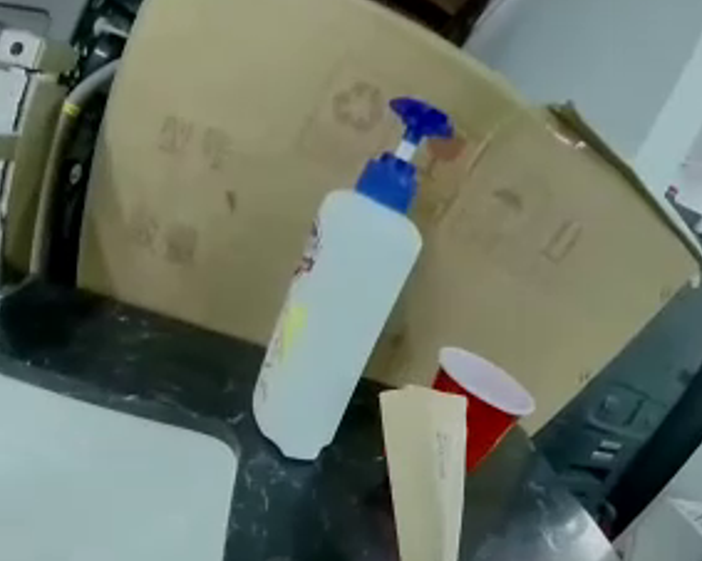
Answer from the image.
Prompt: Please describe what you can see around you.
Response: I see a dark, marbled surface with a white pump bottle, a cup and a flat, pale tan item standing on it. A big piece of brown cardboard with faint printed markings is behind them, and there is a flat white area at the lower left. Some equipment is partly visible in the background.

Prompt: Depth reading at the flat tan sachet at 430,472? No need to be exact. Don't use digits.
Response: One hundred six millimetres

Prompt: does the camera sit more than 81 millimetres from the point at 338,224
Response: Yep

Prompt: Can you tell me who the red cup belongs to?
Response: I can't tell who owns the red cup just from looking at it.

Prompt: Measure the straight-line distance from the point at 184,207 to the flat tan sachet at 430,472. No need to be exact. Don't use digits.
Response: Two hundred fifty-three millimetres

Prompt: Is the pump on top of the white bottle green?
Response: No, the pump on the white bottle is blue.

